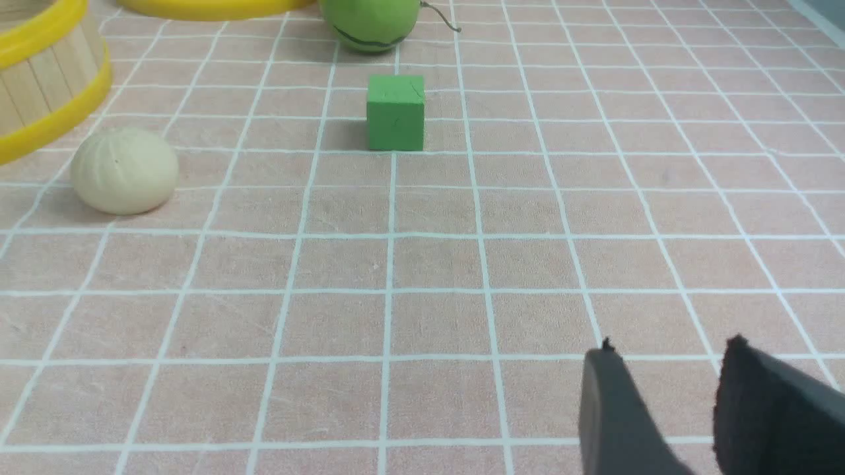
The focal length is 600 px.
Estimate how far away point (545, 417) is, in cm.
24.3
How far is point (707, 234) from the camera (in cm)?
32.3
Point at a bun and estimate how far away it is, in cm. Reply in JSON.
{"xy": [124, 171], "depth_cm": 30.3}
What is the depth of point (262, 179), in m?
0.349
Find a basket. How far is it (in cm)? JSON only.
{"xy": [39, 86], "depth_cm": 35.1}
